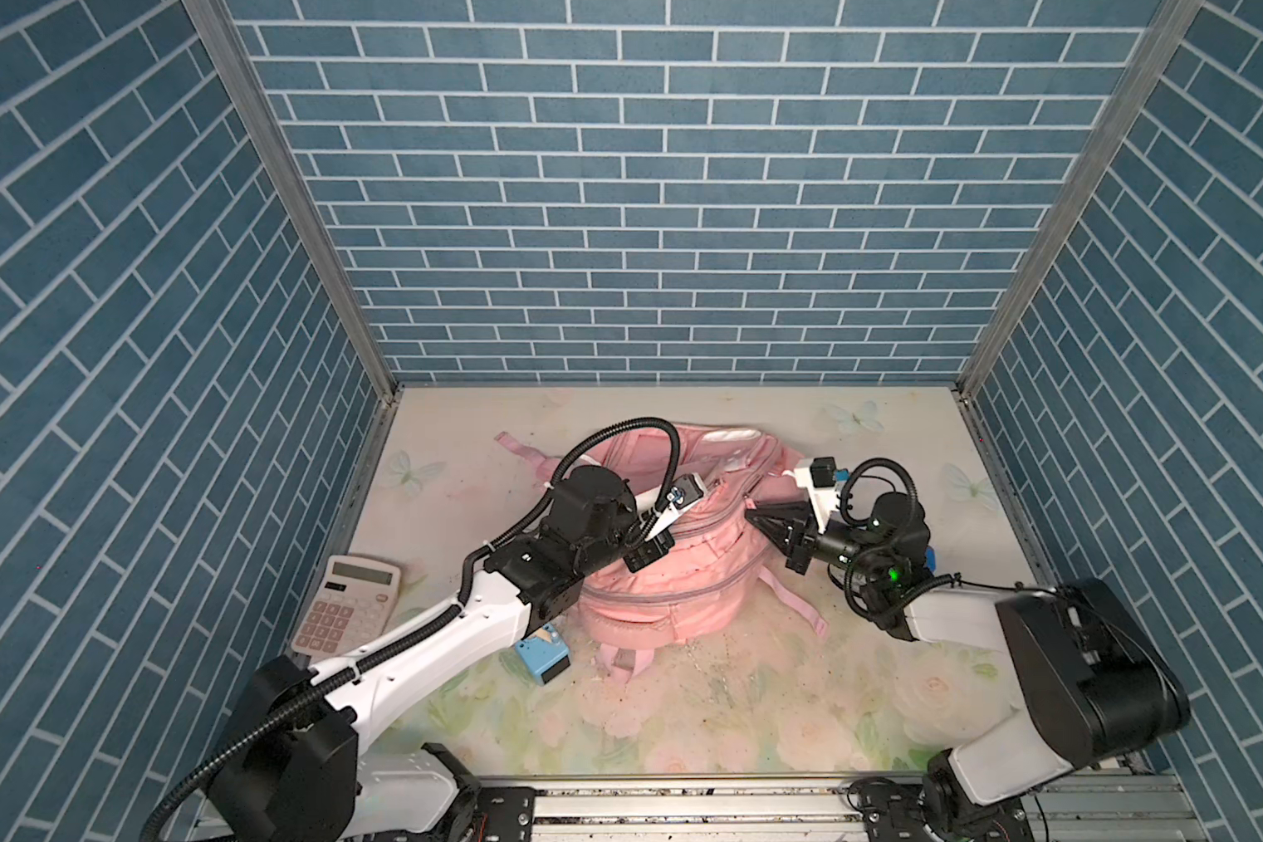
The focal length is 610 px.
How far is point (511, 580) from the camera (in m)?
0.574
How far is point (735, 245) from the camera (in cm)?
101.7
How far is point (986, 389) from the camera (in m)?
1.240
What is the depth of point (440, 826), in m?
0.639
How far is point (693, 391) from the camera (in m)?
1.245
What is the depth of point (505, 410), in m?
1.195
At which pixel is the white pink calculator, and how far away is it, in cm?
(352, 601), 91.8 cm
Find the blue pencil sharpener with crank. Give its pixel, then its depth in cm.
(545, 653), 82.6 cm
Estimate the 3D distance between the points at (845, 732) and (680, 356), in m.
0.719
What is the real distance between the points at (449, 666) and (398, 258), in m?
0.781
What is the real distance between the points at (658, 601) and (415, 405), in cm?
69.9
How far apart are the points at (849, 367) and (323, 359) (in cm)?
99.0
